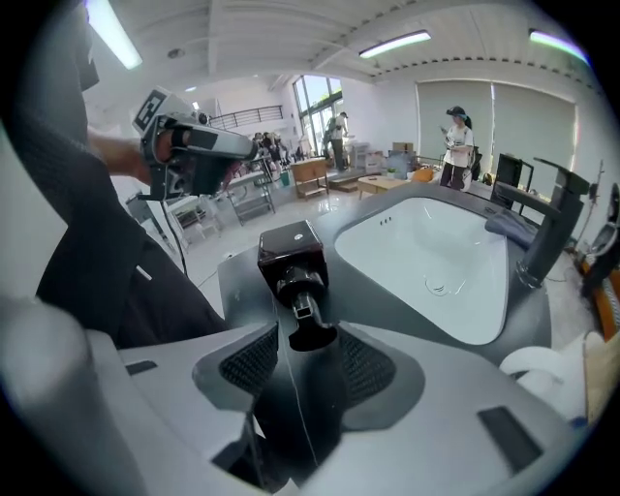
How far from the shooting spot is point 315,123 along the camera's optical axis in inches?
159.74

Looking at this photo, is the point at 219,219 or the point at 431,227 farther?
the point at 219,219

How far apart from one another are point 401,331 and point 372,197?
0.399 m

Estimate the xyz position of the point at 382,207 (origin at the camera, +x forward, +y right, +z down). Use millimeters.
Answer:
(354, 188, -108)

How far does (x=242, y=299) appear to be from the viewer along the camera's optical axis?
186 mm

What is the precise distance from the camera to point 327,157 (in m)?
3.683

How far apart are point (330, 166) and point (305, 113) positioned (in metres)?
2.496

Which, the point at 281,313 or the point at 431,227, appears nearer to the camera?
the point at 281,313

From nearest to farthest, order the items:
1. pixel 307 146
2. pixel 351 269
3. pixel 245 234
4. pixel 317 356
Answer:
pixel 317 356 < pixel 351 269 < pixel 245 234 < pixel 307 146

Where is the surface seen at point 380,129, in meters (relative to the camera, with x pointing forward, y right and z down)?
(3.116, 1.905, -3.271)

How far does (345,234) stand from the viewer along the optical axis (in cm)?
28.9

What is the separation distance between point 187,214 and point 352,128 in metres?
4.872

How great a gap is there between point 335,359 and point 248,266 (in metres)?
0.194

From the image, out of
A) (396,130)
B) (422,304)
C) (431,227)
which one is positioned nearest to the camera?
(422,304)

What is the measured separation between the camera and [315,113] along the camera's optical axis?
12.706ft

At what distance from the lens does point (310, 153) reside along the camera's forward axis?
4.452m

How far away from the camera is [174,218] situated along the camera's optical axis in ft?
6.412

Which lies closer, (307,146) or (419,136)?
(419,136)

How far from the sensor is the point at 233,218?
8.665 ft

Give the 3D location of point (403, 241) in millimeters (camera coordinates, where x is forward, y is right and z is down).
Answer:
(387, 272, -21)

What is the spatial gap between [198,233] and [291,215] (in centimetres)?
175.5

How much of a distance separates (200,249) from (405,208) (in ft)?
8.288

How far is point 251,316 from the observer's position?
16.4 centimetres
